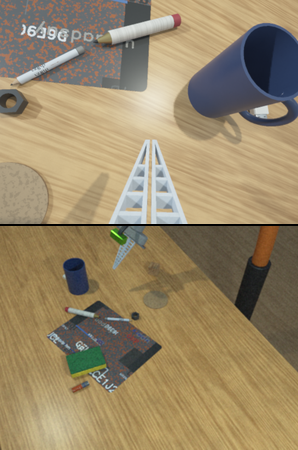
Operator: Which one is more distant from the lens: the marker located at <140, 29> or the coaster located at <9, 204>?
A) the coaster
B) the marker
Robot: B) the marker
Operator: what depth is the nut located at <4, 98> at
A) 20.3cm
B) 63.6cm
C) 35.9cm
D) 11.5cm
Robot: A) 20.3cm
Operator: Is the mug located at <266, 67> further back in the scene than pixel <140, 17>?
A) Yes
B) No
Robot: B) No
